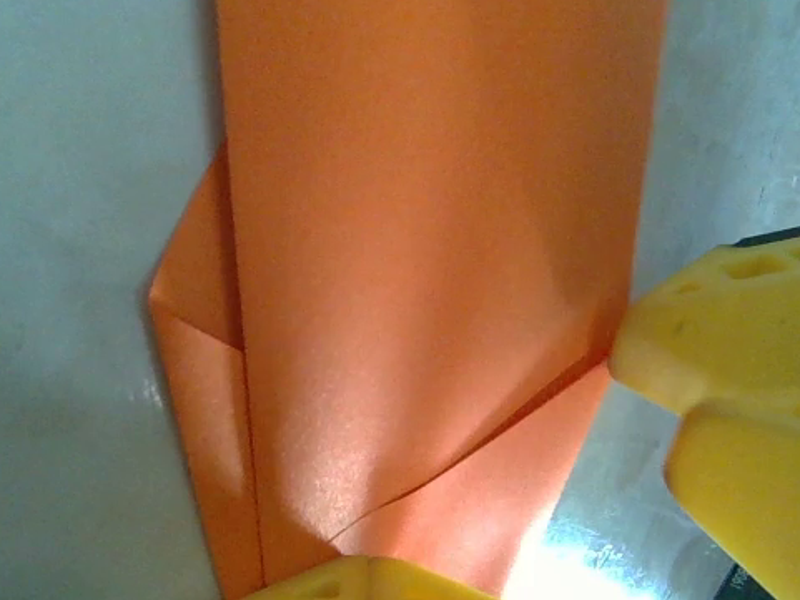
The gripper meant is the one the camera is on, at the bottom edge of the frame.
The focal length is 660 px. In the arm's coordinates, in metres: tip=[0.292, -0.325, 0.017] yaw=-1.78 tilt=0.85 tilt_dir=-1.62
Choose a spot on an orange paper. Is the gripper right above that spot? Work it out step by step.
Orange paper: pixel (391, 290)
Spot straight below the gripper: (356, 584)
Offset right in the picture ≈ 0.004 m
Offset up in the picture ≈ 0.044 m
Picture right, in the arm's axes = (cos(yaw), sin(yaw)) = (cos(-1.78), sin(-1.78)) = (-0.208, -0.978)
Picture up, in the arm's axes = (-sin(yaw), cos(yaw)) = (0.978, -0.208)
Move = offset right × picture right + offset up × picture up = 0.004 × (-0.208, -0.978) + 0.044 × (0.978, -0.208) = (0.042, -0.013) m
Target = tip + move = (0.292, -0.325) + (0.042, -0.013) = (0.334, -0.338) m
Distance to move = √(0.042² + (-0.013)²) = 0.044 m
Lined up (within 0.02 m)? 0.044 ≥ 0.02, so no
